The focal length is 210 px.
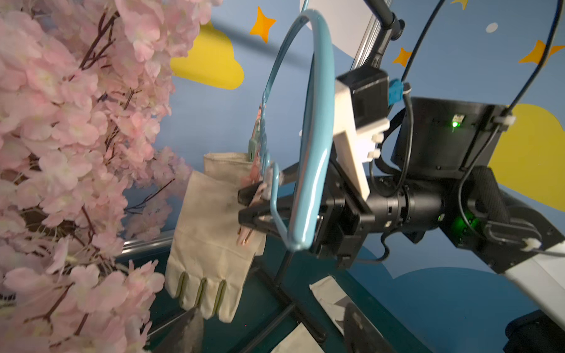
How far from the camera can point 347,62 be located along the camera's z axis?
31.78 inches

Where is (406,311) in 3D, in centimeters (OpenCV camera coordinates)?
(43.5, 44.8, 74.0)

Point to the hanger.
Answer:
(320, 115)

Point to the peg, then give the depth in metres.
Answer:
(244,236), 0.201 metres

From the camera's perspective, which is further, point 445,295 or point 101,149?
point 445,295

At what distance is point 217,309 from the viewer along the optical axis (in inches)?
3.03

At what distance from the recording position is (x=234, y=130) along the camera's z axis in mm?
618

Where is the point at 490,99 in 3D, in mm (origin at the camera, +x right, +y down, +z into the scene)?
(543, -186, 592)

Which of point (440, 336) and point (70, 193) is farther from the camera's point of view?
point (440, 336)

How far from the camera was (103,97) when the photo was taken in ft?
0.946

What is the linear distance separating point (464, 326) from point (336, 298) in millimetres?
383

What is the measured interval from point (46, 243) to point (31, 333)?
0.465ft

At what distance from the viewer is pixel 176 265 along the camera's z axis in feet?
0.798

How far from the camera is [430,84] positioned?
0.679 metres

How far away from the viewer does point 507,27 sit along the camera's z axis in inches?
22.45

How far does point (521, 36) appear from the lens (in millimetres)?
555

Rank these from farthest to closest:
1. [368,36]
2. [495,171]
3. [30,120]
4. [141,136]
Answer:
1. [368,36]
2. [495,171]
3. [141,136]
4. [30,120]

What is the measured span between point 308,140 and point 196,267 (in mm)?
223

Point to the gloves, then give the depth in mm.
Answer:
(208, 219), 237 mm

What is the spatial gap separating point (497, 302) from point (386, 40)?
727 mm
